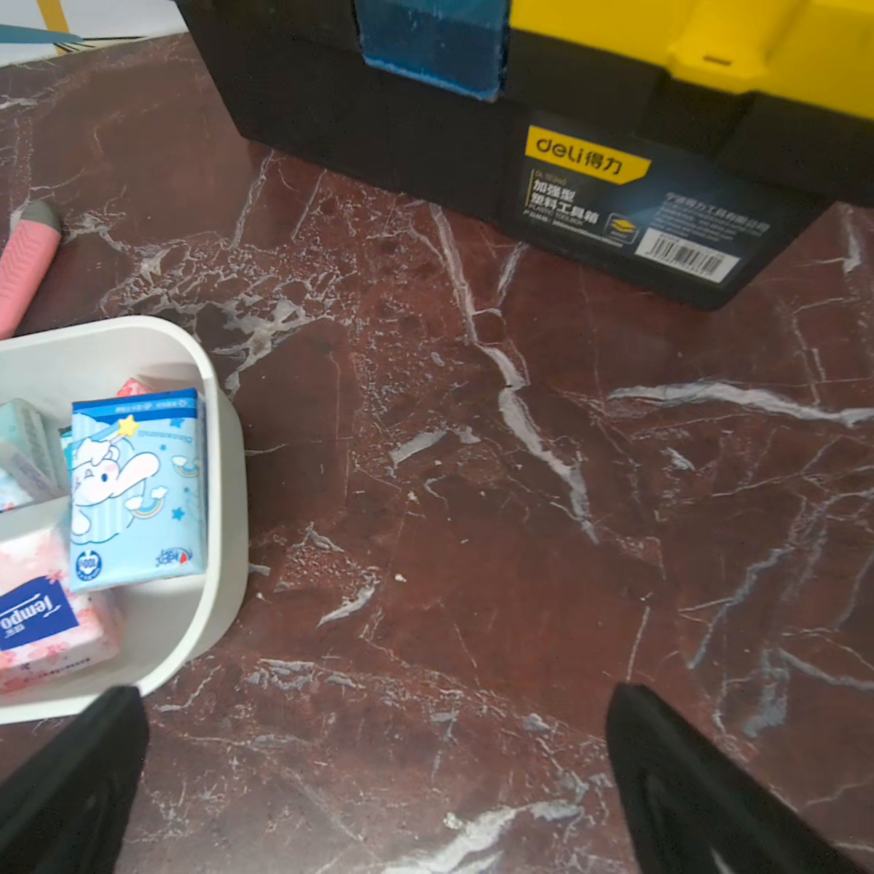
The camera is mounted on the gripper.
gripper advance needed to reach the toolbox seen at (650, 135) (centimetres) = 15
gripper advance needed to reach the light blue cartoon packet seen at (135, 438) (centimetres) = 12
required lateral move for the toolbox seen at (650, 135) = right
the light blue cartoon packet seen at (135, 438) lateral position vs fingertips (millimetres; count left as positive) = +102
